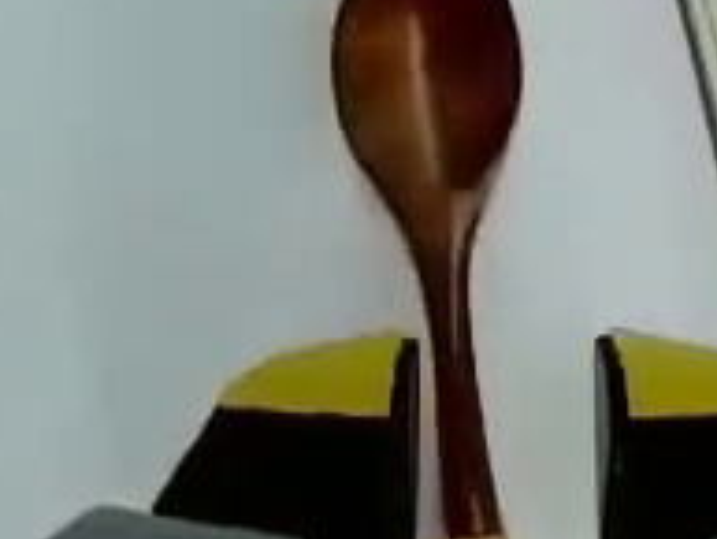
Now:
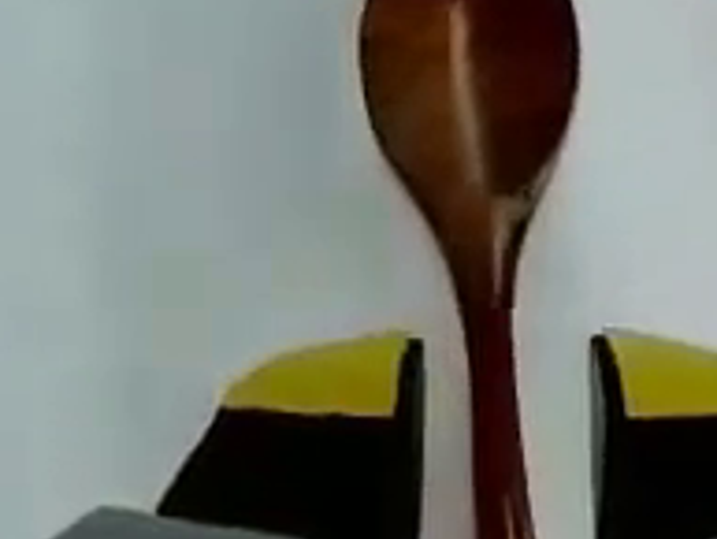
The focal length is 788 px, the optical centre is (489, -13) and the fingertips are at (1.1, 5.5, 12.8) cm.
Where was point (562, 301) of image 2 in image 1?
[512, 290]
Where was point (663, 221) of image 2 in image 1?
[601, 218]
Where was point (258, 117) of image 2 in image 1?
[240, 131]
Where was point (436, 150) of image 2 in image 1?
[400, 155]
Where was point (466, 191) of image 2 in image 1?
[426, 191]
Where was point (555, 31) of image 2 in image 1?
[502, 48]
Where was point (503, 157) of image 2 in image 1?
[457, 161]
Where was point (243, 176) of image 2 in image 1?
[228, 186]
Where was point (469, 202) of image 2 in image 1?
[430, 201]
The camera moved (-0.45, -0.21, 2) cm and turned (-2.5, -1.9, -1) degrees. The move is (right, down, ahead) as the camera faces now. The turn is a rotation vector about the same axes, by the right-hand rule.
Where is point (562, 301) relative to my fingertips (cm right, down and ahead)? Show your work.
Same point in image 1: (512, 290)
Lens distortion: noticeable, but triangulation still works here
Corrected for the turn = (512, 290) rotated by (2.5, 1.9, 1) degrees = (533, 252)
Disparity in y = 252 - 301 = -49 px
Pixels from centre = 252 - (-13) = 265 px
Depth = (focal length × move down - pixels from centre × move ahead) / disparity = (788 × (-0.21) - 265 × 2) / (-49) = (-165.48 - 530) / (-49) = -695.48 / (-49) = 14.2 cm
Right of the camera ≈ 1.4 cm
Down from the camera ≈ 6.0 cm
Offset = (right, down, depth) - fingertips = (1.4, 6.0, 14.2) - (1.1, 5.5, 12.8) = (0.3, 0.5, 1.4) cm
Is that point where the fingertips would close? maybe
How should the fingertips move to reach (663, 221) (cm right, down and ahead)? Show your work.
Same point in image 1: (601, 218)
Lens distortion: too large to triangulate
Estimated depth ≈ 14.1 cm
Right of the camera ≈ 3.3 cm
Down from the camera ≈ 4.4 cm
Offset = (right, down, depth) - fingertips = (3.3, 4.4, 14.1) - (1.1, 5.5, 12.8) = (2.2, -1.1, 1.3) cm
Is that point where the fingertips would close? maybe
